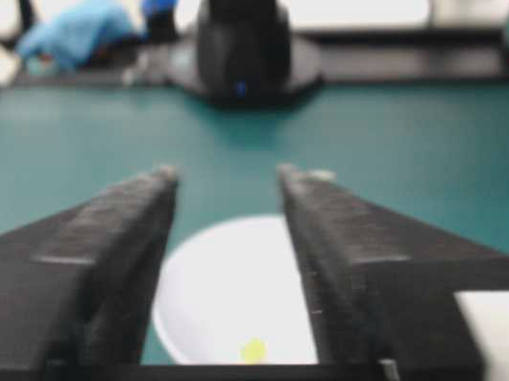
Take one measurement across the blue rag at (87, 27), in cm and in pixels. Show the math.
Actual size ≈ 13.0 cm
Endpoints: (40, 54), (122, 8)
Size in the image = √((122 - 40)² + (54 - 8)²) = 94 px
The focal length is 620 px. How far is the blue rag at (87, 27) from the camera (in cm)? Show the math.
Distance = focal length × actual size / size in the image = 620 × 13.0 / 94 = 85.7 cm
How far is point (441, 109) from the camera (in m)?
0.748
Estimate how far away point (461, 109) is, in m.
0.748
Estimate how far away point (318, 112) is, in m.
0.738
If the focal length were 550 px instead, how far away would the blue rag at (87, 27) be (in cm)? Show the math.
Distance = focal length × actual size / size in the image = 550 × 13.0 / 94 = 76.1 cm
